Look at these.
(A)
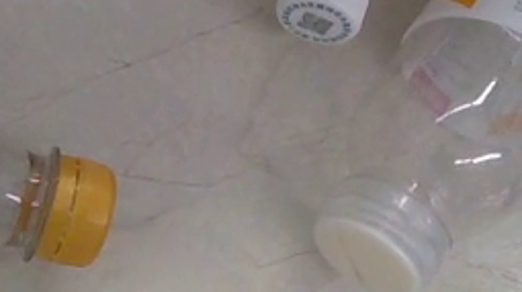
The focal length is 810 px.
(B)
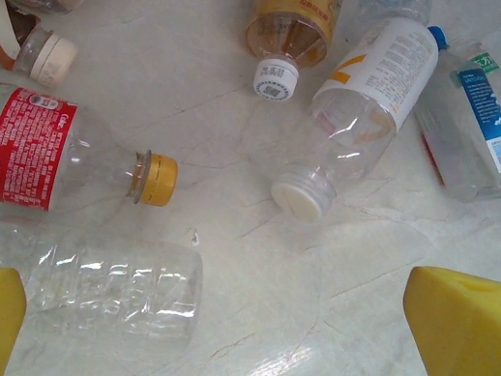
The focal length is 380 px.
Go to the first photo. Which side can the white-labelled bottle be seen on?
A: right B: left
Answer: A
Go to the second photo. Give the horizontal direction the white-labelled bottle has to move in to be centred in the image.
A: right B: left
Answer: B
